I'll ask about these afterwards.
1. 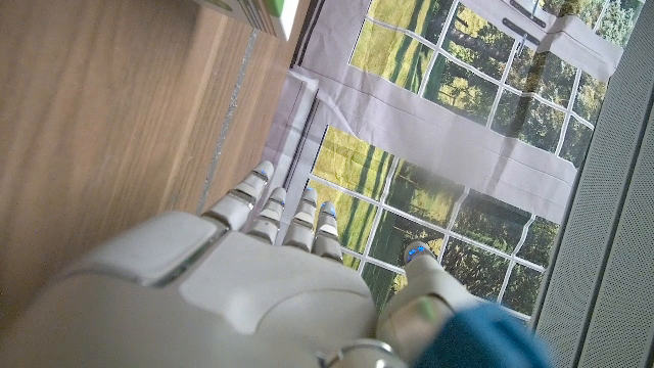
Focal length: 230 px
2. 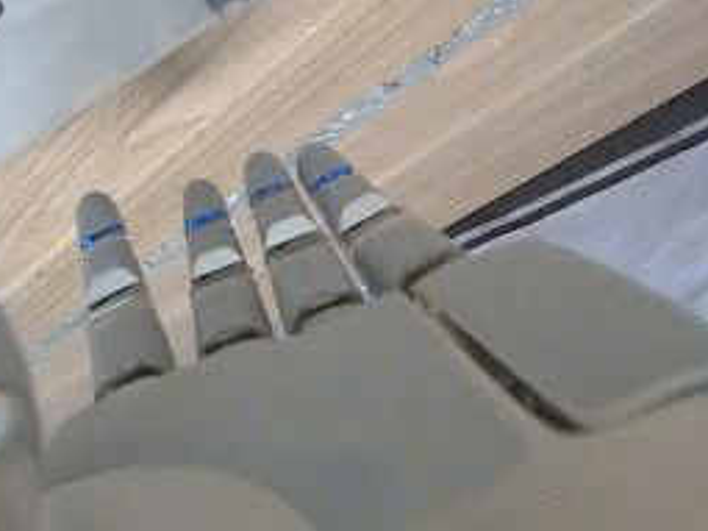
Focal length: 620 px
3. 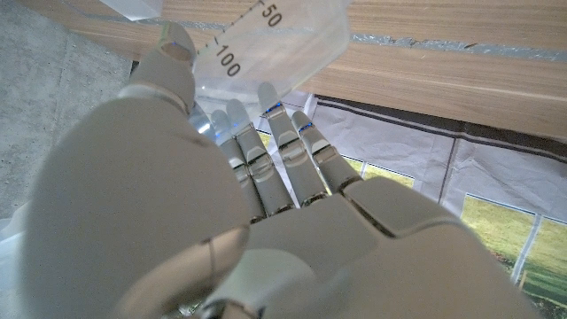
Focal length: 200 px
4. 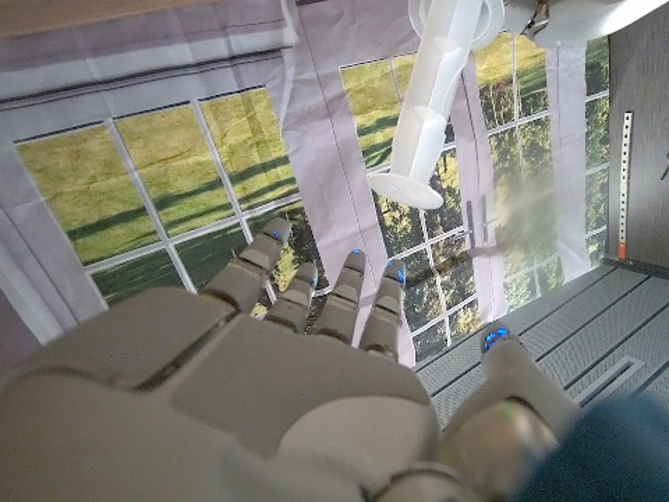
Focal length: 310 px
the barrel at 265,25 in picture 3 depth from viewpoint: 0.110 m.
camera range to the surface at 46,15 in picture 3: 0.521 m.
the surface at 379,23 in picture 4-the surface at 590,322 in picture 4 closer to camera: The surface at 379,23 in picture 4.
